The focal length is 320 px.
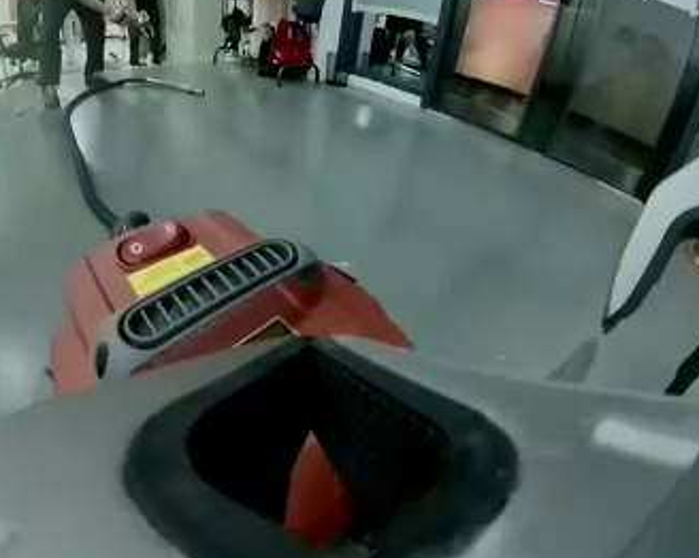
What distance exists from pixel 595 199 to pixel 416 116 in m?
1.175

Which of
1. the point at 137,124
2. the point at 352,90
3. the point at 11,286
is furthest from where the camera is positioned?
the point at 352,90

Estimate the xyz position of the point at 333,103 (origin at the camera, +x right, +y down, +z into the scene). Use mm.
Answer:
(-81, -1108, 1825)

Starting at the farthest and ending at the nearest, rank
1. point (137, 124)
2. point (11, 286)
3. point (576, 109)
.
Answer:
point (576, 109), point (137, 124), point (11, 286)

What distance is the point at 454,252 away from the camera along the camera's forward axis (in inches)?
37.60

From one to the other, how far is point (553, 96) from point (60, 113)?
2.846 metres

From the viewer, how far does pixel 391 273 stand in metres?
0.843

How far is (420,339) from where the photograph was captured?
2.339 feet

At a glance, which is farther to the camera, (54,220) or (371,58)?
(371,58)

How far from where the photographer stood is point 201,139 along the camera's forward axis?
3.826ft

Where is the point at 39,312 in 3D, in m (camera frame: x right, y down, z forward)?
(-0.639, 0.120, 0.518)

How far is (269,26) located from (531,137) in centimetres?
202.3

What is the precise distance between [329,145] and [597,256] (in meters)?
1.170

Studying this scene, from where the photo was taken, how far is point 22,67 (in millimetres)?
1759

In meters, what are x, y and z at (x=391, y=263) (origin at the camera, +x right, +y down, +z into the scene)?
(0.110, -0.041, 0.869)

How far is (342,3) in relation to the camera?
6.010ft

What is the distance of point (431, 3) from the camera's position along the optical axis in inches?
63.72

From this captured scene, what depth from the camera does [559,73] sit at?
1.460m

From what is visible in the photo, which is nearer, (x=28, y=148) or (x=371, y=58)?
(x=28, y=148)

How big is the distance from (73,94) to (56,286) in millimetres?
1735

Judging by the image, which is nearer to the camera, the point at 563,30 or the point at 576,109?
the point at 563,30

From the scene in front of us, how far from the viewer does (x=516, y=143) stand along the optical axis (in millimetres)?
1863

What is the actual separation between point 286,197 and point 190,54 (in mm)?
2798
